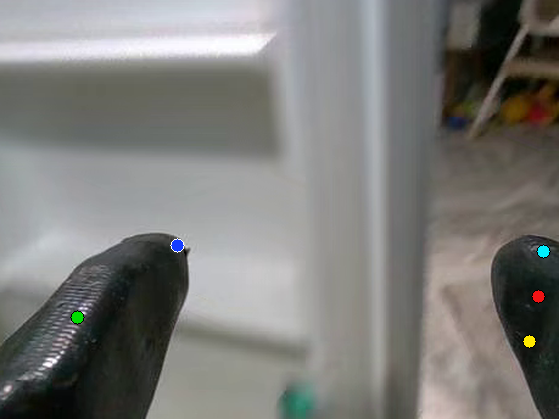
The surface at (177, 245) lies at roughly 96 millimetres from the camera.
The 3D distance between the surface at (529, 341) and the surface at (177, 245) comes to 68 millimetres.
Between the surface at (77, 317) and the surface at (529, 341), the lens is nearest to the surface at (77, 317).
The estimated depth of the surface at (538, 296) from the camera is 82 millimetres.
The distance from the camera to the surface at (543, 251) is 88 millimetres.
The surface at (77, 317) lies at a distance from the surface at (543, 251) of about 78 millimetres.
